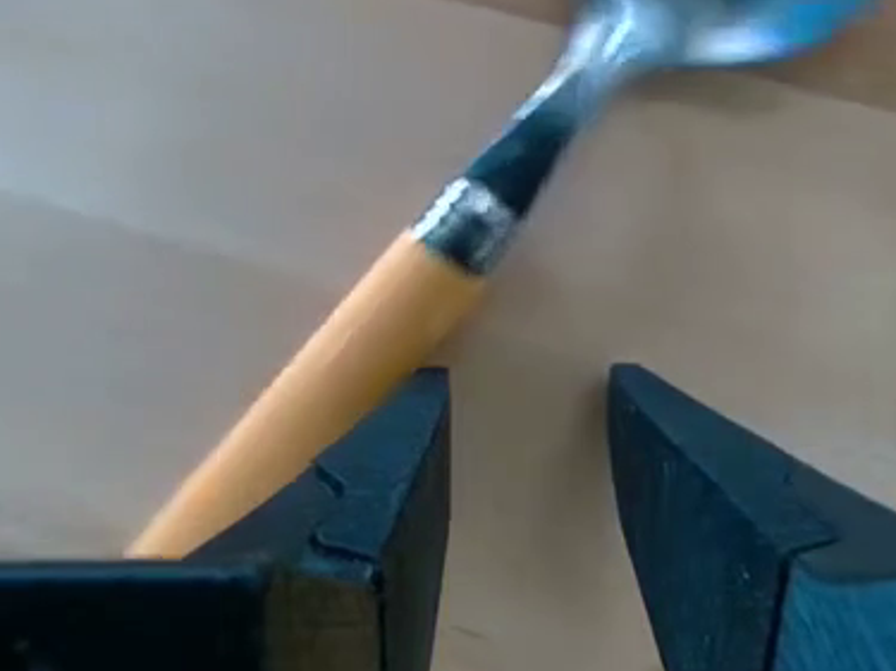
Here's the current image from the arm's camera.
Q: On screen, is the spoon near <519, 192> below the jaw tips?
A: No
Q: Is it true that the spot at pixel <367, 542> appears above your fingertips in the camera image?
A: No
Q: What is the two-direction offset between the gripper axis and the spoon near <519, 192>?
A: Left: 3 mm / up: 28 mm
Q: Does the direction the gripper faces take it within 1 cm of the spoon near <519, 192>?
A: No
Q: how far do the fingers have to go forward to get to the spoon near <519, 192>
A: 7 mm
